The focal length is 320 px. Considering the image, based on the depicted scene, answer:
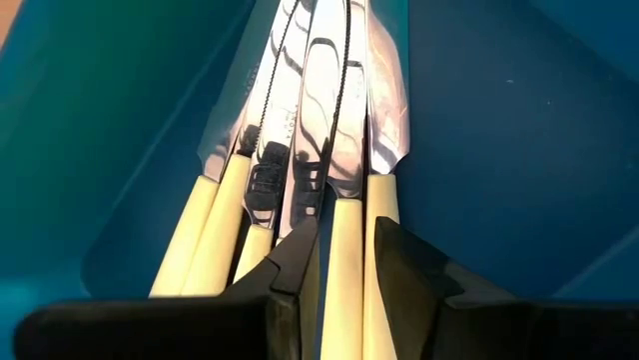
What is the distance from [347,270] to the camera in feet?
0.40

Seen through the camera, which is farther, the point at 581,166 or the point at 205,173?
the point at 205,173

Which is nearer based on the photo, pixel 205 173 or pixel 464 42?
pixel 464 42

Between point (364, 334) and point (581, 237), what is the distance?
0.09m

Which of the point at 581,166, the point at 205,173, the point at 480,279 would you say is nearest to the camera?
the point at 480,279

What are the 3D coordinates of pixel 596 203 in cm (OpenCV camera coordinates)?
(10.1, 0.8, 11.6)

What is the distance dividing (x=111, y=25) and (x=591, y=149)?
17.0 cm

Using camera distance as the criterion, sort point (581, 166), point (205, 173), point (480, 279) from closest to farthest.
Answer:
1. point (480, 279)
2. point (581, 166)
3. point (205, 173)

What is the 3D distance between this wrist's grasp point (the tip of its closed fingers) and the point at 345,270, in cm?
2.0

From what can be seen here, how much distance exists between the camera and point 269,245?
135mm

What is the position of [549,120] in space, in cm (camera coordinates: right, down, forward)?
(8.4, -2.2, 11.7)

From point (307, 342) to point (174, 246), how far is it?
0.09 m

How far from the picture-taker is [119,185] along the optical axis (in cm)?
16.4

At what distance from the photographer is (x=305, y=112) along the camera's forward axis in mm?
130

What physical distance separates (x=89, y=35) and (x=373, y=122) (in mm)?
101

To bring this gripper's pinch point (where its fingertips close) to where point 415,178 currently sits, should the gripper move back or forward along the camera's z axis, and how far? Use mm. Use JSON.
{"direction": "forward", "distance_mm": 22}

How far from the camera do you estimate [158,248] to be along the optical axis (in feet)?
0.55

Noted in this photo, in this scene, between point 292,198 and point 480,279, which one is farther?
point 292,198

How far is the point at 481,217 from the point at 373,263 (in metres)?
0.05

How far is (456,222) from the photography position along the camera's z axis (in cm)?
13.0

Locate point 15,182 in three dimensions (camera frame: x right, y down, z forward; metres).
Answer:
(-0.114, 0.001, 0.122)

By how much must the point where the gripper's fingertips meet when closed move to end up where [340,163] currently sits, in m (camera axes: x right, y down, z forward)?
(-0.002, -0.025, 0.019)

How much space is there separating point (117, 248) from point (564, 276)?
0.683ft

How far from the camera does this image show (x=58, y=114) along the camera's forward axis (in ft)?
0.38

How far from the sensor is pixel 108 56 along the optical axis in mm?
113

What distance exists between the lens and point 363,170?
128 millimetres

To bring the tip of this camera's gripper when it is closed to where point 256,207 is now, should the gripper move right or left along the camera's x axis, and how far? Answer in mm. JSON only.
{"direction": "left", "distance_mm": 36}
